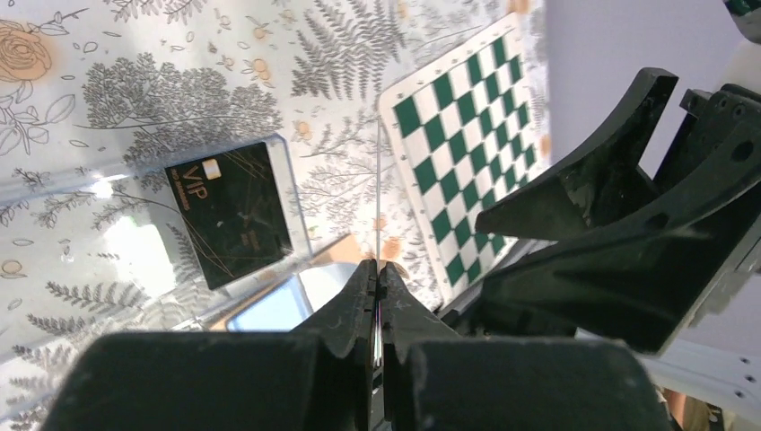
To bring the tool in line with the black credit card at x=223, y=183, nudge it left.
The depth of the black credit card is 24 cm.
